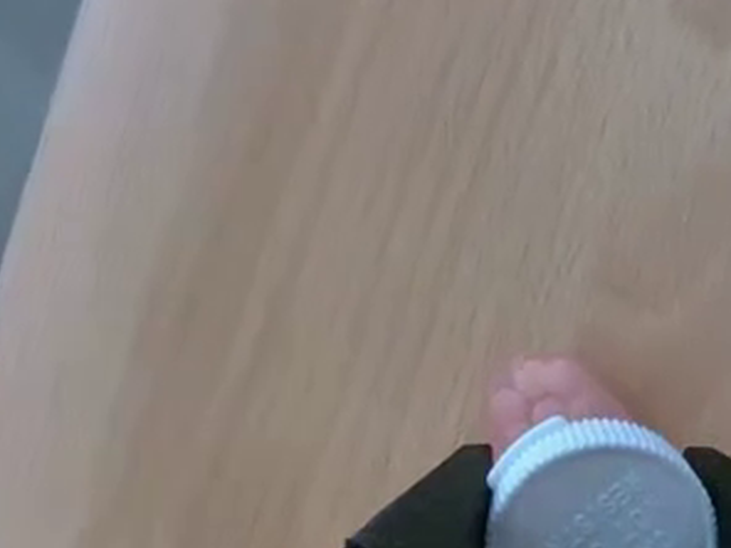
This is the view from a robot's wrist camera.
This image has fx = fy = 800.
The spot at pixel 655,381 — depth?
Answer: Approximately 13.5 cm.
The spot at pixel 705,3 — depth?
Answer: Approximately 14.2 cm.
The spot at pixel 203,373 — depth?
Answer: Approximately 16.0 cm.
